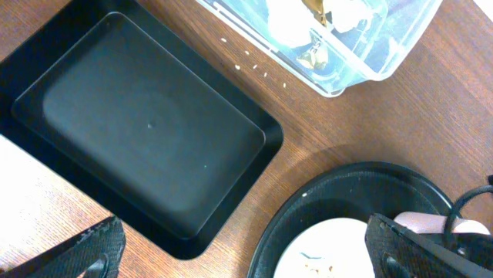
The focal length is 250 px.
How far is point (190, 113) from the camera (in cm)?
31.5
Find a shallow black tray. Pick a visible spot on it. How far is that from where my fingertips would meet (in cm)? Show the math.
Where the fingertips would meet: at (245, 228), depth ≈ 9.5 cm
Shallow black tray: at (122, 110), depth ≈ 29.7 cm
Forward = object depth - fingertip depth = 29.7 - 9.5 = 20.2 cm
Right of the fingertips ≈ -14.9 cm
Down from the fingertips ≈ -6.8 cm
Straight-line distance = √(forward² + right² + down²) = √(20.2² + (-14.9)² + (-6.8)²) = 26.0 cm
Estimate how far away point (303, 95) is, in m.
0.355
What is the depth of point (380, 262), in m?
0.086
